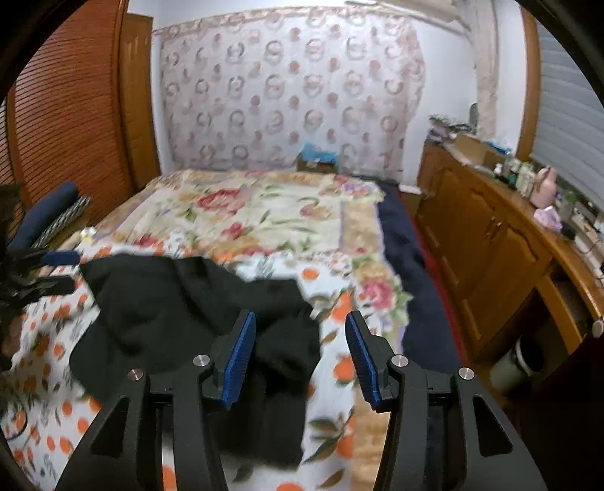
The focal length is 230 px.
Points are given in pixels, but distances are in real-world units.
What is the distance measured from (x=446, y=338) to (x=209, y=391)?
0.585 metres

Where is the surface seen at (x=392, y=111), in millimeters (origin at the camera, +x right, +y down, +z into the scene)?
(669, -1079, 1423)

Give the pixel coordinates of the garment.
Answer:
(196, 313)

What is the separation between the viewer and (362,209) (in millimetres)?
986

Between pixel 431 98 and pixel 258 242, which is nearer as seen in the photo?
pixel 258 242

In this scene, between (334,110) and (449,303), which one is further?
(334,110)

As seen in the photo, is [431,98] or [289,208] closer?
[289,208]

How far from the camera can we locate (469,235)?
104.9cm

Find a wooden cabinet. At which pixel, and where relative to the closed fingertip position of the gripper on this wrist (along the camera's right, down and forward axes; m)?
(490, 257), offset (0.894, -0.039, 0.735)

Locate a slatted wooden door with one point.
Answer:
(71, 113)

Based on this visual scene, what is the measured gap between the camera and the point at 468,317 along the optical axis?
98.6cm

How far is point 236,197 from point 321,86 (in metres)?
1.135

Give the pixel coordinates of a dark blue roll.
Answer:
[45, 215]

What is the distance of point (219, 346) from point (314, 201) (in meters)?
0.978

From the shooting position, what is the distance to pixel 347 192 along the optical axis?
111.2 cm

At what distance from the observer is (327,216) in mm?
925

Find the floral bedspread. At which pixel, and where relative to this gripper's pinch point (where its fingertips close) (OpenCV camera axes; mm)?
(272, 211), offset (-118, -223, 810)

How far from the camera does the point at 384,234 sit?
837 millimetres

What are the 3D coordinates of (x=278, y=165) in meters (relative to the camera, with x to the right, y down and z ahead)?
(-0.192, -0.748, 1.834)

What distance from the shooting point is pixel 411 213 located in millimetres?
1761

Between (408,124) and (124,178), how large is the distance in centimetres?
194.6

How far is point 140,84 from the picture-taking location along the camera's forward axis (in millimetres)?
1114
